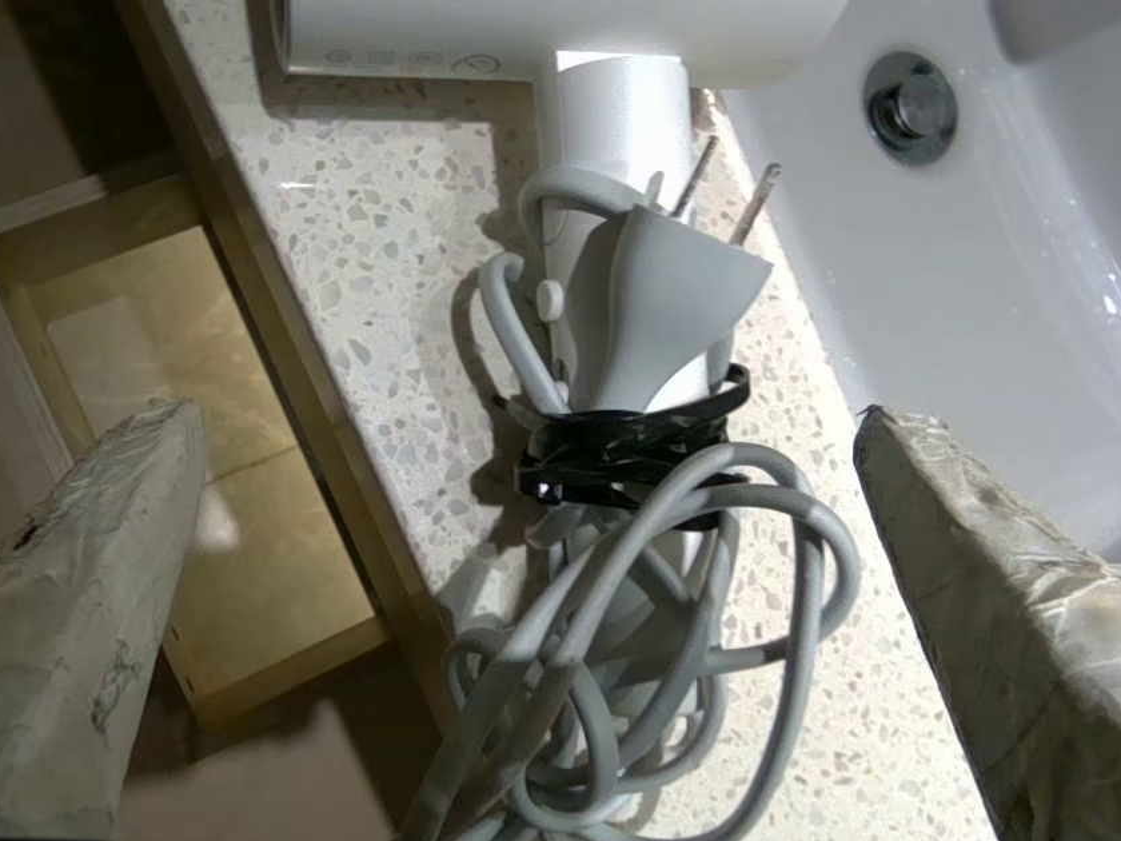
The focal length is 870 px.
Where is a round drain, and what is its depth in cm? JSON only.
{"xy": [909, 95], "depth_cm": 43.6}
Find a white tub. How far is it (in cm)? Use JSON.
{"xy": [1057, 282], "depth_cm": 43.8}
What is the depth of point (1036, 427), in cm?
43.6
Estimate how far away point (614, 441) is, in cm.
18.1
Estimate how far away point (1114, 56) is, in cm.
38.4
